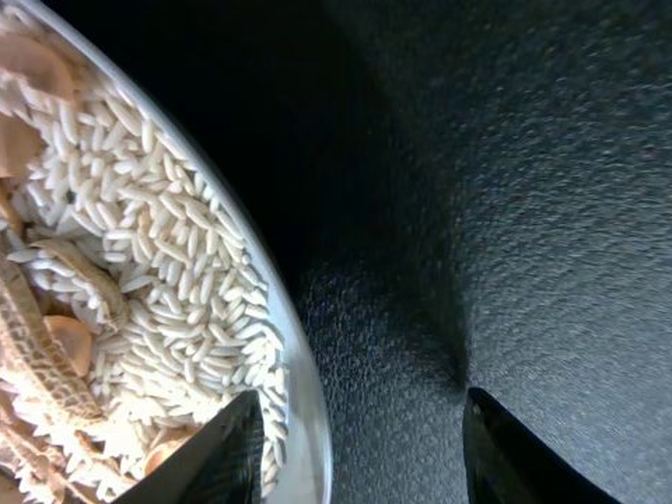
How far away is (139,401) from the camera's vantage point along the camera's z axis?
10.3cm

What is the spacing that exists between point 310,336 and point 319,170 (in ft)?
0.120

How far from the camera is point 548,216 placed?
0.081 meters

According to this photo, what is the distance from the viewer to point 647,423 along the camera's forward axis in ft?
0.311

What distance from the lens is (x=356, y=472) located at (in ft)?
0.372

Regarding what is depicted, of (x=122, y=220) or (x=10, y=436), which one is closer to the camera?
(x=122, y=220)

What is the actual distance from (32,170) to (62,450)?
0.067m

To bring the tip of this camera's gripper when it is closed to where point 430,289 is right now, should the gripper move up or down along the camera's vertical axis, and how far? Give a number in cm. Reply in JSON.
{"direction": "up", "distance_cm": 2.7}

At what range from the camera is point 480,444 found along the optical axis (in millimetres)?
80

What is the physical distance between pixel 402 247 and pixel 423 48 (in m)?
0.036

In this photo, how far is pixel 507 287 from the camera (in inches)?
3.46

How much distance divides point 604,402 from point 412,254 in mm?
54

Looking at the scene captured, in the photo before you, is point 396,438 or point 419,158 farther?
point 396,438

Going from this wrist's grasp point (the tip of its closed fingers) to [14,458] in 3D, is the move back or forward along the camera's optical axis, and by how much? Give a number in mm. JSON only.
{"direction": "forward", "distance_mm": 19}

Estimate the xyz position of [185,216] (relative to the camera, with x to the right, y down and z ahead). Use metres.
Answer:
(-0.028, -0.007, 0.086)

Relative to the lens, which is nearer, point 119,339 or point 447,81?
point 447,81

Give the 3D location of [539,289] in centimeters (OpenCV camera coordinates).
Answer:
(4.0, 0.7, 8.7)

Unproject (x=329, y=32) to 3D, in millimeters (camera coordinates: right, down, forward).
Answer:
(-1, -37, 76)

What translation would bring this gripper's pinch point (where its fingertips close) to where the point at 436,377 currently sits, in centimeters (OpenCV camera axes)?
(1.7, -0.6, 0.4)

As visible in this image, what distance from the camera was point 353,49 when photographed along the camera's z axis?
7.7 centimetres

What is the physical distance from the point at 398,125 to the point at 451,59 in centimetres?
1.4

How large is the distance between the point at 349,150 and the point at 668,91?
0.054 meters

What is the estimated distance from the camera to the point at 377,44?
0.076m

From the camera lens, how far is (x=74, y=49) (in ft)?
0.248

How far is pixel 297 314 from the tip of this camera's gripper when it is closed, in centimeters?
2.5
